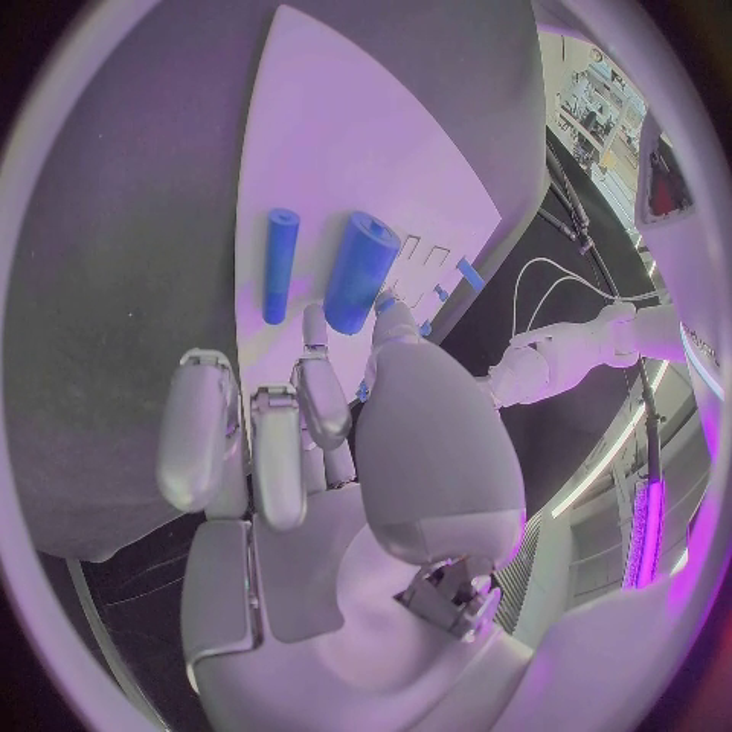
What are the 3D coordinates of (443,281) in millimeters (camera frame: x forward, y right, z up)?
(280, 125, 99)

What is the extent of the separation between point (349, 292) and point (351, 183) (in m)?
0.050

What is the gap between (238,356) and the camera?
0.127 m

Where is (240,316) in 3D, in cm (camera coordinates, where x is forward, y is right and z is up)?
(10.6, -6.8, 2.2)

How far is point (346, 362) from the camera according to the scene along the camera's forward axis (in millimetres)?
261

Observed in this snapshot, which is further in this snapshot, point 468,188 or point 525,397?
point 525,397

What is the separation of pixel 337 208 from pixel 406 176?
53 mm

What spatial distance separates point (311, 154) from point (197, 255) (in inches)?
2.45

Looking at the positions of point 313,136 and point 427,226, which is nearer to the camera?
point 313,136

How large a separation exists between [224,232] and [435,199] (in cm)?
15.5

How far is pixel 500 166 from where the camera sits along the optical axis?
163 millimetres

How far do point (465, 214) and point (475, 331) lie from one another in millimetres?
629

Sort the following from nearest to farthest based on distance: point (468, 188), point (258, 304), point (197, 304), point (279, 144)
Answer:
point (279, 144) < point (197, 304) < point (258, 304) < point (468, 188)

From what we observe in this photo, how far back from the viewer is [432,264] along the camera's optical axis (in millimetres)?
182

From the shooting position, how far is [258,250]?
8.8 cm

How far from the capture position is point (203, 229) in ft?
0.215

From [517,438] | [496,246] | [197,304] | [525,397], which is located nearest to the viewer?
[197,304]

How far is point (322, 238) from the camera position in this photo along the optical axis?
0.358 feet

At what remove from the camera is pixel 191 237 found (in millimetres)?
63

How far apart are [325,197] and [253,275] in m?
0.049

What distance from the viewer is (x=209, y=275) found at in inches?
3.20

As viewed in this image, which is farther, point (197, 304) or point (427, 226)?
point (427, 226)

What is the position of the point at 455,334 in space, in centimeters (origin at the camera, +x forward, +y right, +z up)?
(78.0, 39.3, 9.8)
